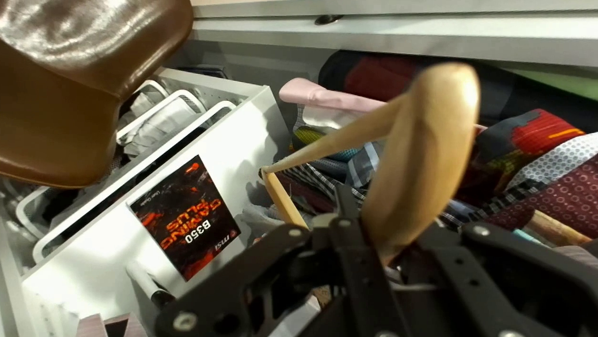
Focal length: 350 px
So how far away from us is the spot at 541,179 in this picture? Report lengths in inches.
12.4

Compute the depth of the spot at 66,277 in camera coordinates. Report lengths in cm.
54.6

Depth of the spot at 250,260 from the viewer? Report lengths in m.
0.106

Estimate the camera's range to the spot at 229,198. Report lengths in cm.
70.0

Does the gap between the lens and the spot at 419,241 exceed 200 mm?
No.

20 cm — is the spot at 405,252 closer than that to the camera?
Yes.

